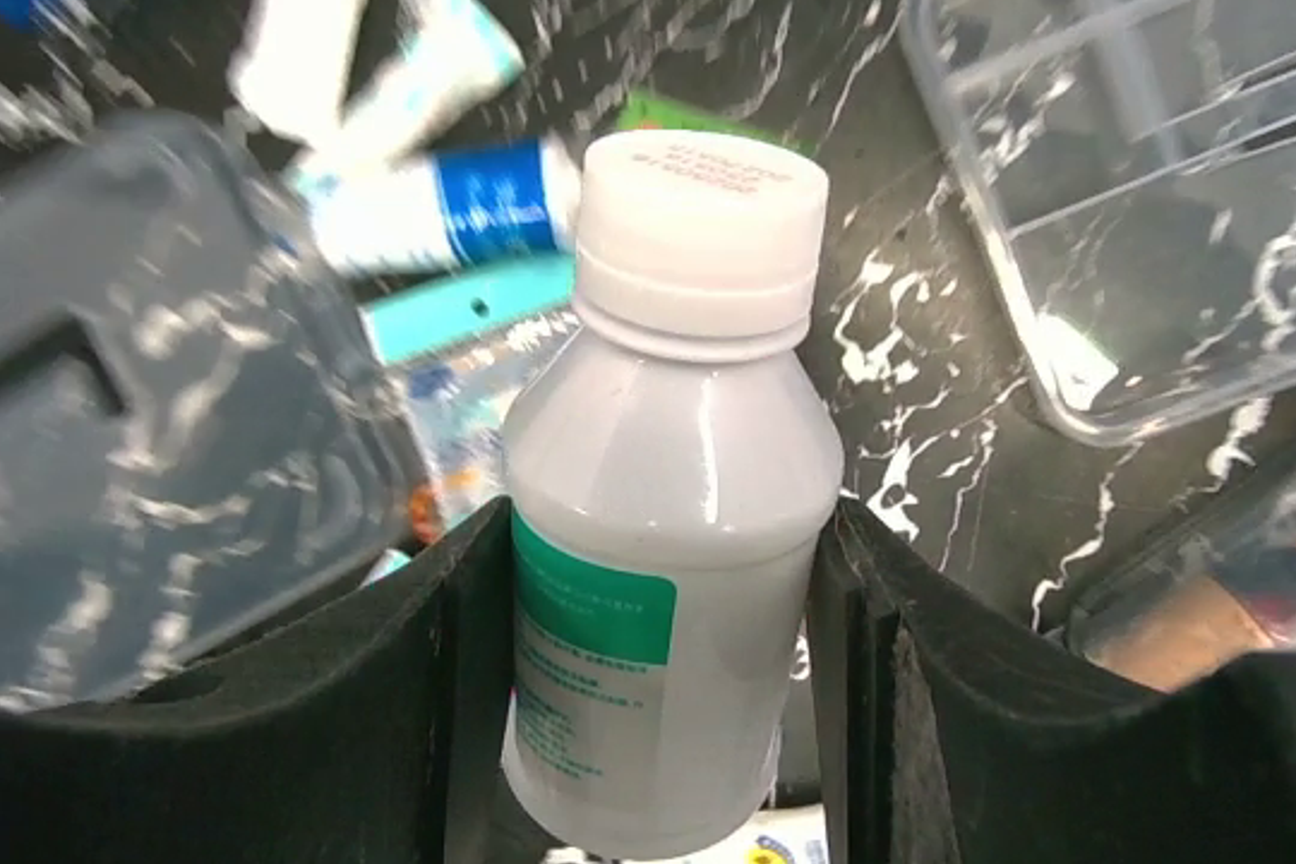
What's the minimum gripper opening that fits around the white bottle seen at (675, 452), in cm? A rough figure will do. That'd be about 4cm.
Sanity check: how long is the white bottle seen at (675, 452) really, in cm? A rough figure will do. Looks like 10cm.
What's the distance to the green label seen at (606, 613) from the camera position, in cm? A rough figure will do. About 12cm.
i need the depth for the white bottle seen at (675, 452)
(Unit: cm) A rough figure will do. That's 11cm.
